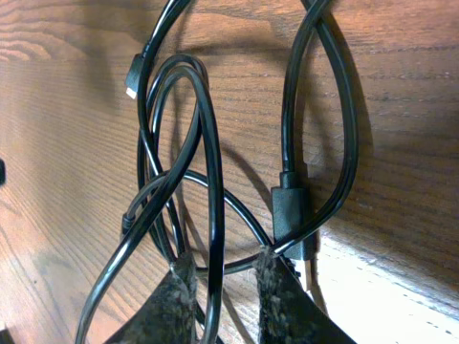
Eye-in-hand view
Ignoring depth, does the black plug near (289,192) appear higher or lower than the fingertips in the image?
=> Higher.
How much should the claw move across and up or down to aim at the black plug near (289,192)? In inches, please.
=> Right 1.0 inches, up 0.7 inches.
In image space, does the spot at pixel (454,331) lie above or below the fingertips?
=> Below.
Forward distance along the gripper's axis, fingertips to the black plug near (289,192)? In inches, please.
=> Approx. 1.1 inches.
